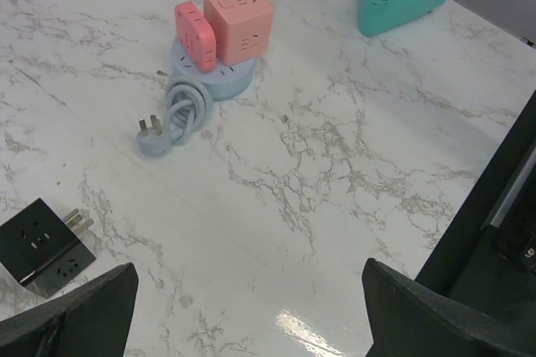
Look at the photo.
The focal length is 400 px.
> Which direction should the black cube socket at column 37, row 246 be nudged, right or left, to bring it sideways toward the pink plug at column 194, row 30 in the picture?
right
> If you cut the picture in two and binned the half without the metal prong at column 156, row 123, which half, right or left, did you bin?
right
> Someone behind the camera is looking at the black cube socket at column 37, row 246. Which way should they turn their head to see the pink plug, right or left?
right
> Which side of the pink cube at column 239, row 12, left or right, should a spoon go if it must sit between the pink cube at column 239, row 12 and the metal prong in the picture?
left
